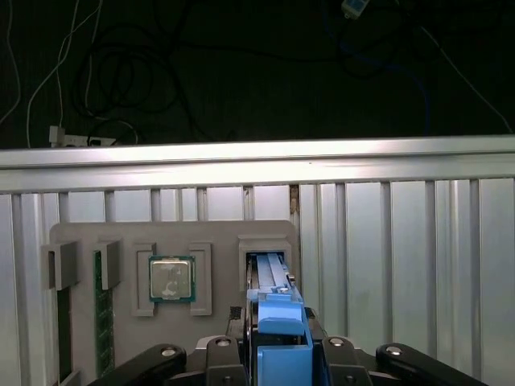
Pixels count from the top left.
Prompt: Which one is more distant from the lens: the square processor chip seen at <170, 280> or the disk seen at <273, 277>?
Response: the square processor chip

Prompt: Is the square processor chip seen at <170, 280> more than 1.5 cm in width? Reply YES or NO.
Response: YES

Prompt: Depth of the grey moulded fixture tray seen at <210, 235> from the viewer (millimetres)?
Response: 262 mm

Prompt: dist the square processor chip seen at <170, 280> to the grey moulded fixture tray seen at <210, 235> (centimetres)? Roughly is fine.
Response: 5 cm

